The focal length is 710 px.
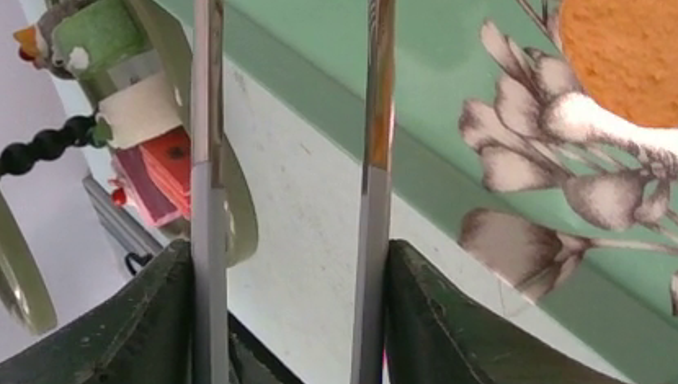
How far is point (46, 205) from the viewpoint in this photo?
93.1 centimetres

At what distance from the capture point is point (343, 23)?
25.9 cm

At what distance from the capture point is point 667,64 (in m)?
0.156

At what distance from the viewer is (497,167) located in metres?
0.230

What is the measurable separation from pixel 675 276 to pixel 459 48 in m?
0.088

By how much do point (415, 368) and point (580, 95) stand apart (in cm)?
11.1

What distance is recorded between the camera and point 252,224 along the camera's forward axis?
0.454 meters

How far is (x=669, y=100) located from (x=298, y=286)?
0.318 metres

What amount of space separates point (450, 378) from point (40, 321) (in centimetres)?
38.1

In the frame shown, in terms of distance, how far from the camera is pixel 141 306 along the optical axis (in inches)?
3.99

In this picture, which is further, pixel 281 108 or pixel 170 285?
pixel 281 108

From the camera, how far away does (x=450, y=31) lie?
21.5 cm

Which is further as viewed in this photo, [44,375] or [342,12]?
[342,12]

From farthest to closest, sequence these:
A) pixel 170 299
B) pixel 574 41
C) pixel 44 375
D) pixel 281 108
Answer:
pixel 281 108
pixel 574 41
pixel 170 299
pixel 44 375

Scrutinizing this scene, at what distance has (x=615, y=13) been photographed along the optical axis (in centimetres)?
15.9

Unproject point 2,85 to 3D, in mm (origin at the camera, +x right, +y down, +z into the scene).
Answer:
(-417, -131, 839)

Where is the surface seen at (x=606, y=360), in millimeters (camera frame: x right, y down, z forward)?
(76, 48, 207)

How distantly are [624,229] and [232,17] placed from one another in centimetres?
20.1

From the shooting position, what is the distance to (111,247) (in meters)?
1.008

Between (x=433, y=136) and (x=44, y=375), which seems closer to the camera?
(x=44, y=375)

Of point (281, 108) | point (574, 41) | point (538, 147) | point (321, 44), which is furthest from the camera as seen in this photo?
point (281, 108)

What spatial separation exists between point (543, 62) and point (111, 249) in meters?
0.910

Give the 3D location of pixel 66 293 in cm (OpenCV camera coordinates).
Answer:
(-39.2, 14.5, 99.2)
